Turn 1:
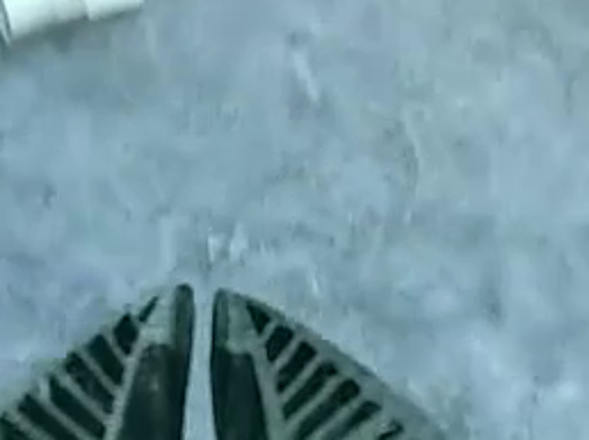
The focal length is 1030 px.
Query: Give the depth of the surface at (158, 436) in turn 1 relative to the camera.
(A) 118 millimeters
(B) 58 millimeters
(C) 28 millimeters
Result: (A)
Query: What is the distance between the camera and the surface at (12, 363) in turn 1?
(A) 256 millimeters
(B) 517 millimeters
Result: (A)
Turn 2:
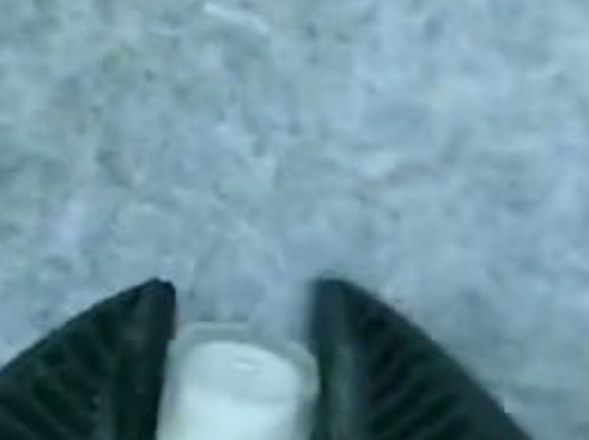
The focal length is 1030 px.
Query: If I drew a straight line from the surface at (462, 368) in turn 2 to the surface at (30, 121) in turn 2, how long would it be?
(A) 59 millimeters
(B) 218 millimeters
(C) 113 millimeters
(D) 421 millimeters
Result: (A)
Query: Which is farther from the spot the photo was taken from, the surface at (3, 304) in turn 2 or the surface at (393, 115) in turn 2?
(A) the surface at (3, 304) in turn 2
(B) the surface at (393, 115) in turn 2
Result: (A)
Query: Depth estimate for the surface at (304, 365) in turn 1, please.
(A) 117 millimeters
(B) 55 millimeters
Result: (A)
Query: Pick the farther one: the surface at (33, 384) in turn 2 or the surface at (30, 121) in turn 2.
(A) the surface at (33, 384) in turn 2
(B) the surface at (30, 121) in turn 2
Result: (B)
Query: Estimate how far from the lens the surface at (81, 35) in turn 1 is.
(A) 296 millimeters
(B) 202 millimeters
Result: (A)
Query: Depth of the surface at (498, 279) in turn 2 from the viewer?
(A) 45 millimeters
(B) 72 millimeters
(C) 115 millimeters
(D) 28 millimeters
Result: (C)
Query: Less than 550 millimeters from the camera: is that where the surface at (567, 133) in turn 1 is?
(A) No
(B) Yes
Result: (B)
